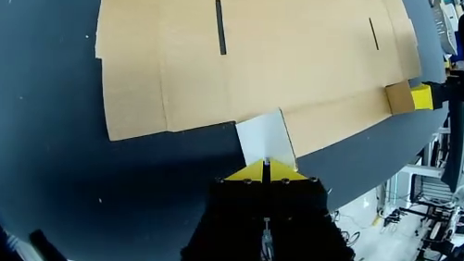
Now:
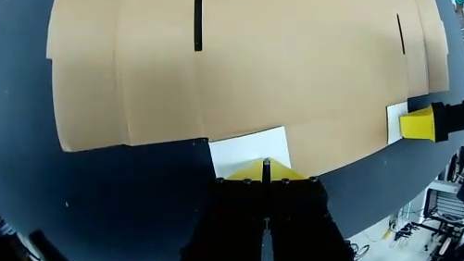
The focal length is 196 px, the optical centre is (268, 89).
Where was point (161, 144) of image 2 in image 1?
[199, 127]
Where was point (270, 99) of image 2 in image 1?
[277, 88]
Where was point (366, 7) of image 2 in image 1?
[343, 15]
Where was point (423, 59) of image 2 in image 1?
[394, 54]
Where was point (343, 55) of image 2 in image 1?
[326, 54]
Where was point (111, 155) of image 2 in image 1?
[154, 142]
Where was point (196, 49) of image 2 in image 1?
[222, 53]
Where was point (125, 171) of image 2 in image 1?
[167, 154]
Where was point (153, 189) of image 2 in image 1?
[192, 166]
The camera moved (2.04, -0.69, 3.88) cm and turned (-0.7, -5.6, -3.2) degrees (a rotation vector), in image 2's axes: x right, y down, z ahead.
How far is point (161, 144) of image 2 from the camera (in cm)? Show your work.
Match in image 1: (199, 127)
Lens distortion: too large to triangulate
Depth by eye ≈ 8.8 cm
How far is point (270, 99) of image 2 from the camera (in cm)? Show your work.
Match in image 1: (277, 88)
Lens distortion: small
Corrected for the turn = (277, 88) rotated by (0.7, 5.6, 3.2) degrees = (296, 87)
Parallax in x = 296 − 270 = 26 px
Pixels from centre = 296 − 268 = 28 px
Depth = (focal length × move right − pixels from centre × move ahead) ÷ parallax = (196 × 2.04 − 28 × 3.88) ÷ 26 = (399.84 − 108.64) ÷ 26 = 291.2 ÷ 26 = 11.2 cm
